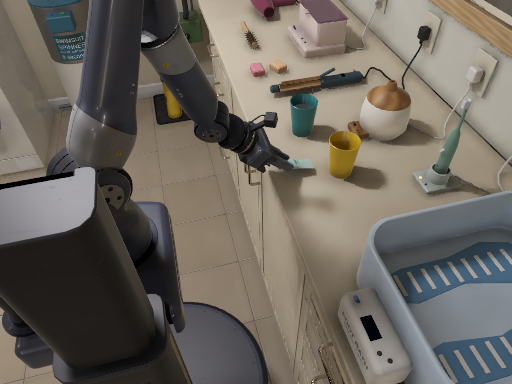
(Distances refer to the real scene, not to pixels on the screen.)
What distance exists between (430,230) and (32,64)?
2608 millimetres

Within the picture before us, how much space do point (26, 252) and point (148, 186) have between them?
187.7cm

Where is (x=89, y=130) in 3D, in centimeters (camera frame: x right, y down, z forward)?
(-25.0, -9.2, 60.0)

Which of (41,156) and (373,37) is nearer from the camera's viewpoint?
(373,37)

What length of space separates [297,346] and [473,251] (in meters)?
0.644

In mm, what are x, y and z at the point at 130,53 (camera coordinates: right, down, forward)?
(-177, -196, 565)

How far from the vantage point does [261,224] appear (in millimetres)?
1440

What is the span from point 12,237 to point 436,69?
1.178m

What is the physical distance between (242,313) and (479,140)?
1119 mm

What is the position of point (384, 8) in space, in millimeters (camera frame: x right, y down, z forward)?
(441, -630, 1370)

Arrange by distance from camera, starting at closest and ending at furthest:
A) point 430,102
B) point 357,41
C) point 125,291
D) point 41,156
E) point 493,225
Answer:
point 125,291 → point 493,225 → point 430,102 → point 357,41 → point 41,156

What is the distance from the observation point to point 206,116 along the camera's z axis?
745mm

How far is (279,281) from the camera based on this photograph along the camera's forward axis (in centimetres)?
132.8

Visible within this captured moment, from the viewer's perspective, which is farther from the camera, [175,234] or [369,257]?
[175,234]

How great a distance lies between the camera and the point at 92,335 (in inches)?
20.90

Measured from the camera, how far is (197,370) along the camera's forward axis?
1284mm

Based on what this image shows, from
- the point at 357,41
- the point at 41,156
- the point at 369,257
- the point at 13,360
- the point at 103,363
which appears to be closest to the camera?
the point at 103,363

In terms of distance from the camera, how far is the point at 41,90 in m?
2.553

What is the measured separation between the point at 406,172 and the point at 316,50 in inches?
23.40

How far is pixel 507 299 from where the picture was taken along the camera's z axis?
699mm

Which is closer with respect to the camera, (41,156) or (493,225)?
(493,225)

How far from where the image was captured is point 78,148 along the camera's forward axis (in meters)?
0.616

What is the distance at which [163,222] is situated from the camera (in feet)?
2.785
